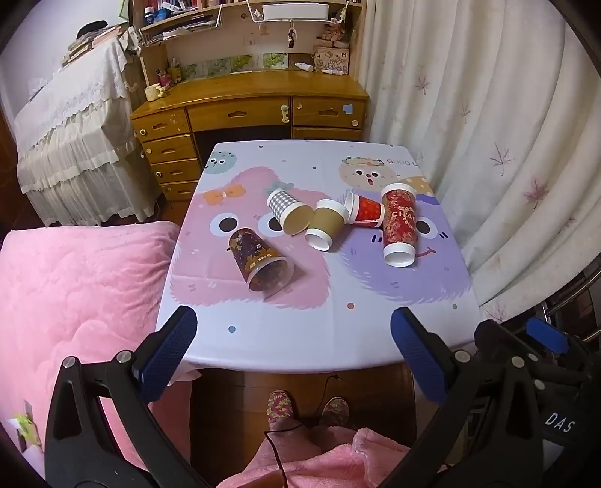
[request] Please compare the surface at column 467, row 226 and the surface at column 274, row 410 and say which is nearer to the camera.
[reply] The surface at column 467, row 226 is closest.
[request] If I'm looking through this camera, how far away is the surface at column 294, row 68?
[reply] Its depth is about 120.4 cm.
[request] Estimate the true distance between the surface at column 467, row 226 and the surface at column 294, row 68.
[reply] Approximately 136.6 cm.
[request] Need the farther of the surface at column 346, row 224 and the surface at column 369, row 102 from the camera.
[reply] The surface at column 369, row 102 is farther.
[request] Estimate depth: the surface at column 148, row 219.
[reply] 134.5 cm.
[request] How far into the scene is the surface at column 337, row 225, counting from the camera?
[reply] Somewhere near 46.0 cm.
